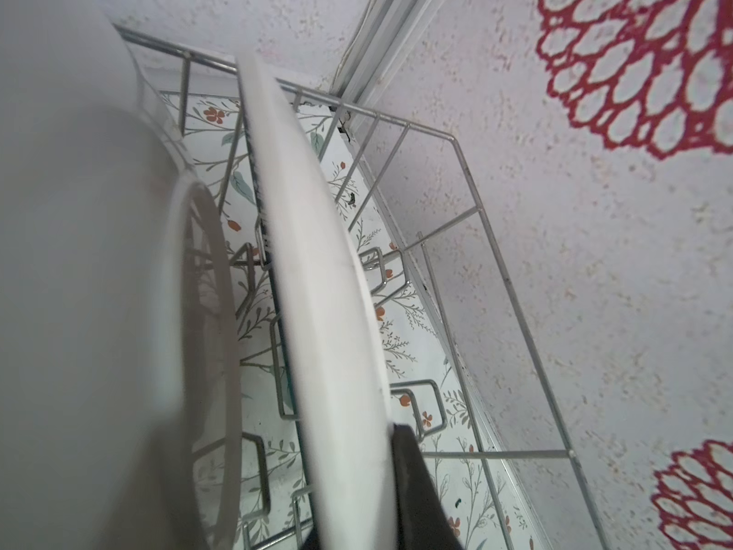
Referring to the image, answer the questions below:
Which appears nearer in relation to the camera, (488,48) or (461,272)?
(488,48)

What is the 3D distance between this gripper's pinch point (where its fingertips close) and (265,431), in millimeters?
137

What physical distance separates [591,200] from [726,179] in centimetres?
7.5

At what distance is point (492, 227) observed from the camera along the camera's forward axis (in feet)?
1.030

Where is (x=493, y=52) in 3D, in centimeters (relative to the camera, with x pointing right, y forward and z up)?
(11.7, 27.2, 19.1)

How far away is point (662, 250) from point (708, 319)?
5.4 centimetres

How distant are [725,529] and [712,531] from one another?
10mm

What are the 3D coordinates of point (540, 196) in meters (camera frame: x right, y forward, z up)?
(0.161, 0.273, 0.068)

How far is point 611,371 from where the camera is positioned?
0.868 ft

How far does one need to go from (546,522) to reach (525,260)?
0.965ft

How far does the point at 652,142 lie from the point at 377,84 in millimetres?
280

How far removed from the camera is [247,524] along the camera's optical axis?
184mm

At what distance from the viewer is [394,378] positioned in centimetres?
26.6

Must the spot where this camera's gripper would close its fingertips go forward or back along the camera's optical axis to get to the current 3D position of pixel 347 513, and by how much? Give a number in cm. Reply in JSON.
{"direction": "back", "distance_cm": 3.7}

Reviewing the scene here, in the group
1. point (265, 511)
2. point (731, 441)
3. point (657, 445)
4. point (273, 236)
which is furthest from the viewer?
point (657, 445)

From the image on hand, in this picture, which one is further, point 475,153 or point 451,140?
point 475,153

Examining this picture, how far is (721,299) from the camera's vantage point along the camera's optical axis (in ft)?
0.662

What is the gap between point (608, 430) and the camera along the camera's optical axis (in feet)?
0.916

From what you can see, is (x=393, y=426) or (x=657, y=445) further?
(x=657, y=445)

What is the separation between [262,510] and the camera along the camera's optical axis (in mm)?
187

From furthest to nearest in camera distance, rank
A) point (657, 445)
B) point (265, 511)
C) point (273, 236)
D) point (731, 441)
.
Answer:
point (657, 445) > point (731, 441) > point (265, 511) > point (273, 236)

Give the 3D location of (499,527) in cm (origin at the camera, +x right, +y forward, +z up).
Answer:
(11.7, 26.7, -20.6)

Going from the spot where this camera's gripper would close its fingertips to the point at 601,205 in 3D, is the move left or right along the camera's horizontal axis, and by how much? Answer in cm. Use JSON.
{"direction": "right", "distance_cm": 18.9}

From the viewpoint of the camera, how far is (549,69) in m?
0.243

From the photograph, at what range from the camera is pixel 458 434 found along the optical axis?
28.1 centimetres

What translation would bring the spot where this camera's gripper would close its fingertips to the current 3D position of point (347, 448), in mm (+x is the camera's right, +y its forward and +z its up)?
(-8, -32, 16)

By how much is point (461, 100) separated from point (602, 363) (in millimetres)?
271
